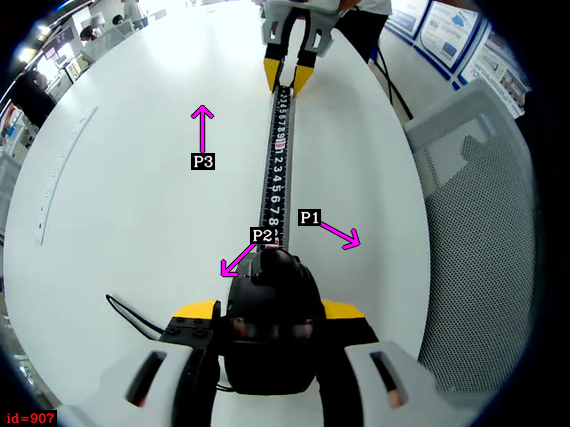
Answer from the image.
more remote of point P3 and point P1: point P3
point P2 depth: 14.3 cm
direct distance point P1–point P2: 12.1 cm
